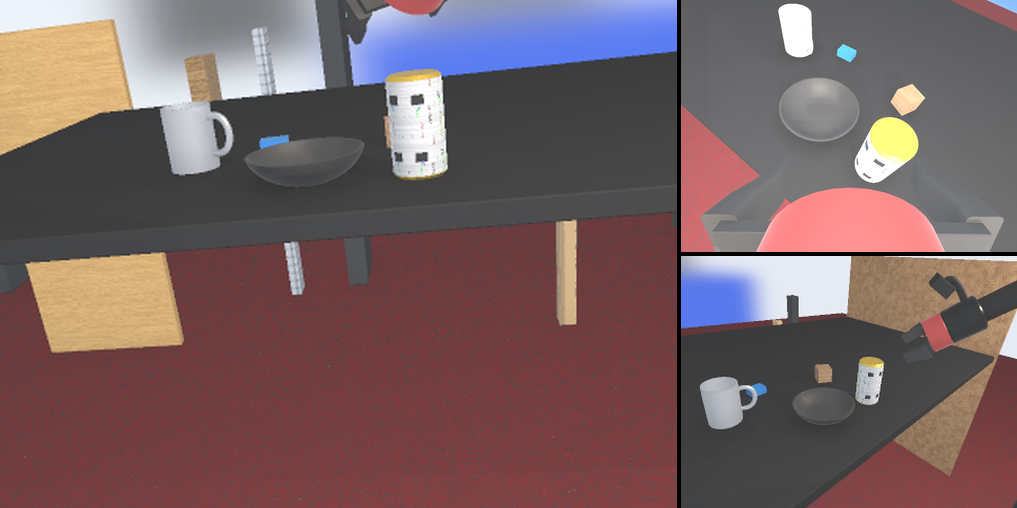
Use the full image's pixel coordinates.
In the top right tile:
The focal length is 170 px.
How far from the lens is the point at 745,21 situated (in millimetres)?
489

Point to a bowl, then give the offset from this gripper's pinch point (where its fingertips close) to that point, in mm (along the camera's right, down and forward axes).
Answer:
(819, 109), offset (-65, -69, 246)

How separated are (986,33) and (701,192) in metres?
1.613

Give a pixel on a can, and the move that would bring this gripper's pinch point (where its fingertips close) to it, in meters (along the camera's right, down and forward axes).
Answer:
[885, 149], offset (0.045, -0.004, 0.088)

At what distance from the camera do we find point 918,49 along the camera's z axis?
0.553 m

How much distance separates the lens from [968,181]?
0.341 m

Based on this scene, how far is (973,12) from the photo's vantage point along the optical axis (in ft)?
2.507

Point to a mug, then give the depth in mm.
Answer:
(797, 29), 387 mm

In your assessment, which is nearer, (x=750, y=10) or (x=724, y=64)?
(x=724, y=64)

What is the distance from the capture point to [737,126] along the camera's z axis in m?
0.326

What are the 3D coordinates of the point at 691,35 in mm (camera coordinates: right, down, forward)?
(-396, -229, 431)

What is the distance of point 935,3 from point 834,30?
1.761 ft

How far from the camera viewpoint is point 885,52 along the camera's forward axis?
51.5 cm

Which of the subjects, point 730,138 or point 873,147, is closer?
point 873,147

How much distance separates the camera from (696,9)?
0.482m

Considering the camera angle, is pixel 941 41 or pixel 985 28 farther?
pixel 985 28

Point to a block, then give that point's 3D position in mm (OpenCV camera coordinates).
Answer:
(907, 99), at (125, -57, 368)

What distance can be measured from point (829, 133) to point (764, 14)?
1.493 feet

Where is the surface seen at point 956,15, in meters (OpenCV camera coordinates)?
(0.455, -0.469, 0.725)

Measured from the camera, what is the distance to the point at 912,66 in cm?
50.0

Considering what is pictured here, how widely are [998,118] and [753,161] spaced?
0.583 metres
